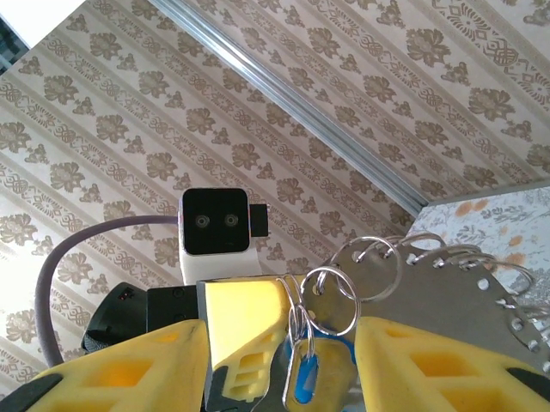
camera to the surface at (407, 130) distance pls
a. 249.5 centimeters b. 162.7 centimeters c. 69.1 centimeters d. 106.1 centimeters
c.
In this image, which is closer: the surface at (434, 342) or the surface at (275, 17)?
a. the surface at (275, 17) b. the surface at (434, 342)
b.
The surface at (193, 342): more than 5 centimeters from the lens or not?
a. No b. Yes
b.
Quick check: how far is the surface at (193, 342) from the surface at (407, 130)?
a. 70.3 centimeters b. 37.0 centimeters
a.
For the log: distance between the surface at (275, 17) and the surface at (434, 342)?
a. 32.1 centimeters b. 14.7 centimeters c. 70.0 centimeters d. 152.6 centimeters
c.
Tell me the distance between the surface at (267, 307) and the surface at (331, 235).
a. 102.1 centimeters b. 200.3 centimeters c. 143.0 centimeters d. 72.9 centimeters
d.
